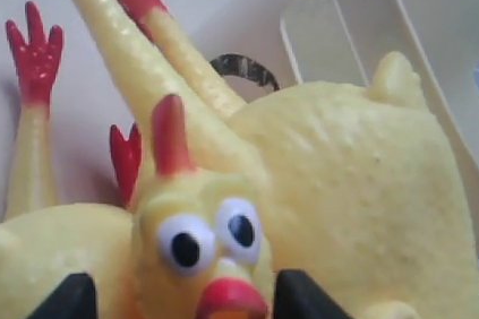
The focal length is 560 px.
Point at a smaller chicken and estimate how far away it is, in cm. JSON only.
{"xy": [179, 268], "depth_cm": 10.5}
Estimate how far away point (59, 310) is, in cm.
9.7
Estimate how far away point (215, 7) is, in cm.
38.5
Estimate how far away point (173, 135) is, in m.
0.12
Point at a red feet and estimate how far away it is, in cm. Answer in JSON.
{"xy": [37, 57], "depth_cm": 23.6}
